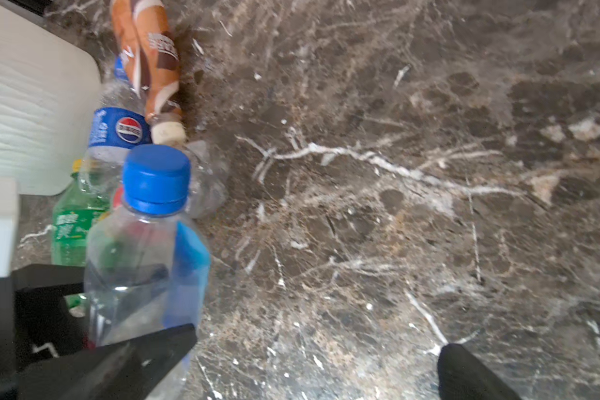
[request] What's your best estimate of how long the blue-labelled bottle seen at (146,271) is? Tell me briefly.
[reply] Best guess, 9.1 cm.
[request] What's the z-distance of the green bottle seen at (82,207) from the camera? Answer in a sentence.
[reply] I'd estimate 36.0 cm.
